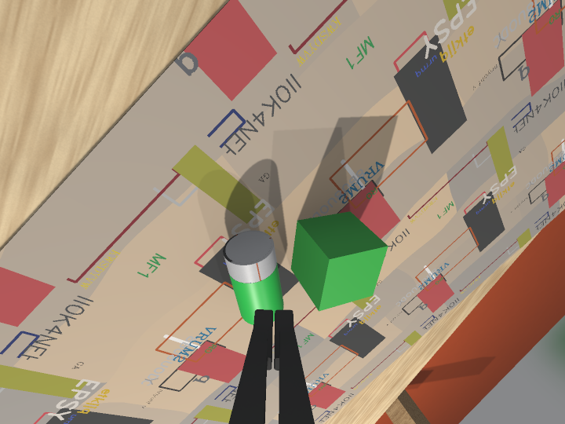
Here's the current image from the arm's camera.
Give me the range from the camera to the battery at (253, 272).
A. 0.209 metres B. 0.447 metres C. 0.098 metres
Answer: A.
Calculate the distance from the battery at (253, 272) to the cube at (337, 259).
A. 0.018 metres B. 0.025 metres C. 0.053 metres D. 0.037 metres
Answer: C.
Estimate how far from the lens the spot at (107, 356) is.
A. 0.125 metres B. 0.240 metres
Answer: B.
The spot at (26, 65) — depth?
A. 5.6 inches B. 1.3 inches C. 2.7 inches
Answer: A.
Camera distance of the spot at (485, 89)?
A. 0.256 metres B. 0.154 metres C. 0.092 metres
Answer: A.
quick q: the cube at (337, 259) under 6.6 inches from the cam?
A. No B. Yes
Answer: A.
